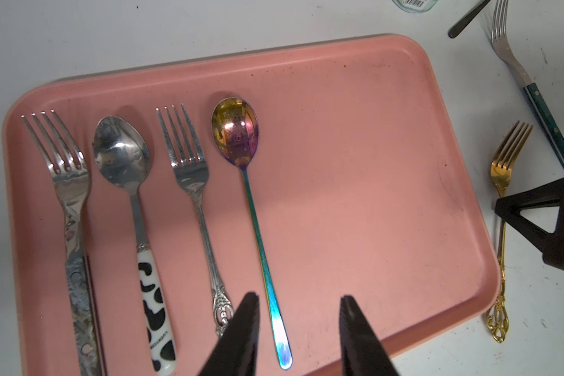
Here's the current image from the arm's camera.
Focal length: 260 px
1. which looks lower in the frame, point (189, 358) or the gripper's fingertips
Point (189, 358)
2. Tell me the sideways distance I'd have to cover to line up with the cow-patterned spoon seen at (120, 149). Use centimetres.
13.9 to the left
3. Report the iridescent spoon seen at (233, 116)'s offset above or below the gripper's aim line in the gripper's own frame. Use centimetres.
2.0 up
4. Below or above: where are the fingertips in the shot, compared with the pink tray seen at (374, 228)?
Below
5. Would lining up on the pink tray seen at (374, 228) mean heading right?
Yes
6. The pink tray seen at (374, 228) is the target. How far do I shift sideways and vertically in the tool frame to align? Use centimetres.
6.9 to the right, then 7.8 down
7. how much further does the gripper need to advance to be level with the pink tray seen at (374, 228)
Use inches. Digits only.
5.0
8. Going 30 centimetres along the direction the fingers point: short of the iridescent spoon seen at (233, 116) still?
No
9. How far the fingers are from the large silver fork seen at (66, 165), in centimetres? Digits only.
21.8
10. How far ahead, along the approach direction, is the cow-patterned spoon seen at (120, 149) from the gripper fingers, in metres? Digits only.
0.118
